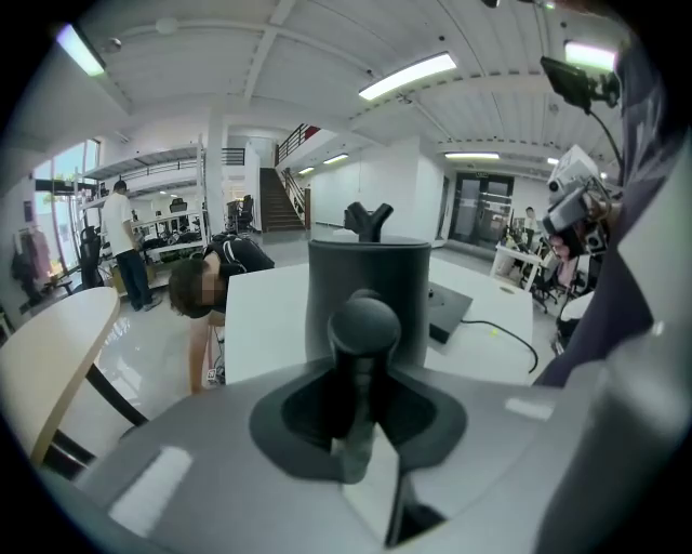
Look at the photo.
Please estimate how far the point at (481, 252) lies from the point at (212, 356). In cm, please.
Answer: That's roughly 641 centimetres.
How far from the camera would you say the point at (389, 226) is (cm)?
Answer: About 405 centimetres.
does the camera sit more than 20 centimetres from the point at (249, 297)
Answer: Yes.
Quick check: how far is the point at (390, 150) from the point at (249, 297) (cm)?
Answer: Straight line: 450 centimetres.
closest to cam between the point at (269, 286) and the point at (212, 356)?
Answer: The closer one is the point at (269, 286).
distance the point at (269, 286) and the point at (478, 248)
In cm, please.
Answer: Roughly 601 centimetres.
